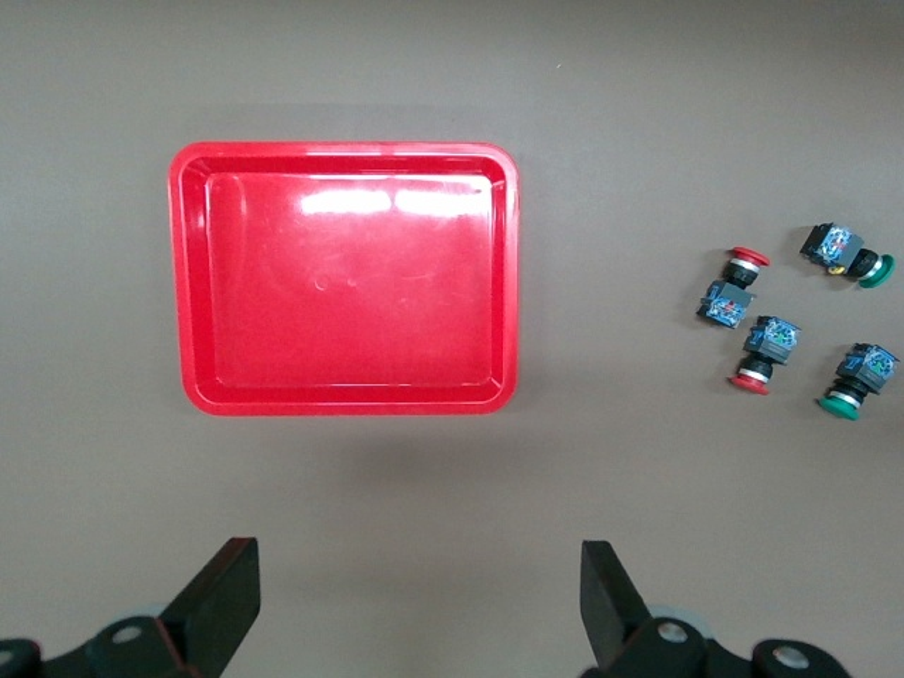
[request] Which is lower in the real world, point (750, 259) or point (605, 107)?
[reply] point (605, 107)
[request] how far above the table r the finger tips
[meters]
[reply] about 0.410 m
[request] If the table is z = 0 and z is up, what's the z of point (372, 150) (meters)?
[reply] about 0.031 m
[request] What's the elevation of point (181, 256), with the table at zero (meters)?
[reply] about 0.029 m
